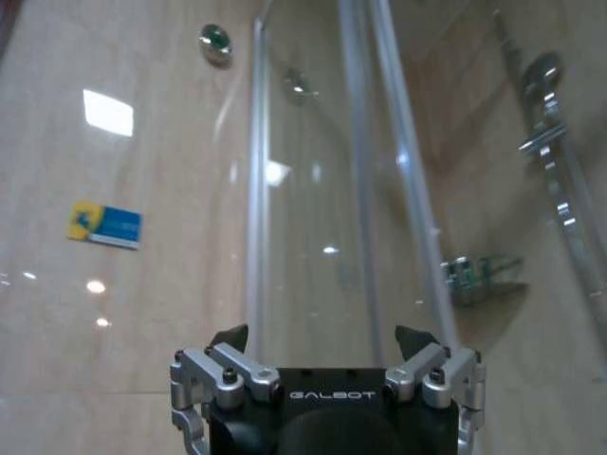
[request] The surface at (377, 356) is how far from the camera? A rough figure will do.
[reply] 494 millimeters
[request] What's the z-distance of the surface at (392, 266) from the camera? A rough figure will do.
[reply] 497 millimeters
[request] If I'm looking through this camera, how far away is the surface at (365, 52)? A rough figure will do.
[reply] 542 millimeters
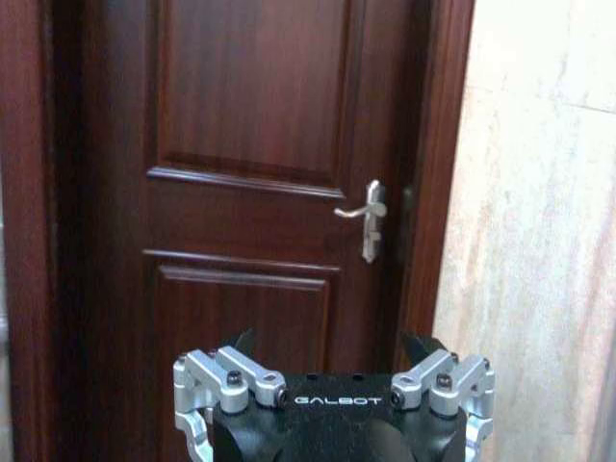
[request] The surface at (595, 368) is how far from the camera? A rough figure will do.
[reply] 832 millimeters
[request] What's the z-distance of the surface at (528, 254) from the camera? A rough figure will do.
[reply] 768 millimeters
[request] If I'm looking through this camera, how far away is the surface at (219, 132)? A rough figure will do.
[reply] 757 millimeters
